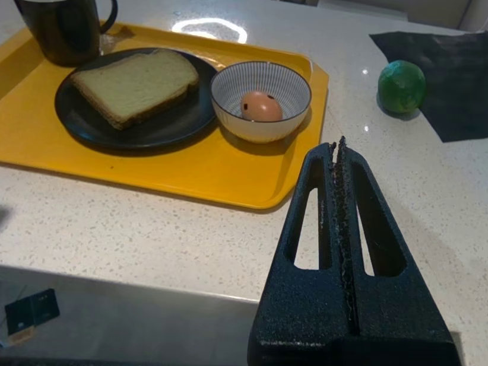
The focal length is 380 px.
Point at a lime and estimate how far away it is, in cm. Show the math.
Pixel: (401, 86)
Endpoints: (399, 116), (403, 60)
Span in the image = sqrt((403 - 399)**2 + (116 - 60)**2) = 56 px
Physical span ~ 7.4 cm
Depth = focal length * physical span / span in the image = 380 * 7.4 / 56 = 50.2 cm
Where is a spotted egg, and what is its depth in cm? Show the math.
Pixel: (262, 106)
Endpoints: (242, 106), (280, 106)
Span in the image = 280 - 242 = 38 px
Physical span ~ 4.5 cm
Depth = focal length * physical span / span in the image = 380 * 4.5 / 38 = 45.0 cm
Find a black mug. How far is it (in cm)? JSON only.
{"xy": [58, 16], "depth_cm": 46.5}
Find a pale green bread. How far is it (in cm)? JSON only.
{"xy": [135, 87], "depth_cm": 47.4}
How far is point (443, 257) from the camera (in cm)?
39.0
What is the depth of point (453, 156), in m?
0.491
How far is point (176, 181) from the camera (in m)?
0.415
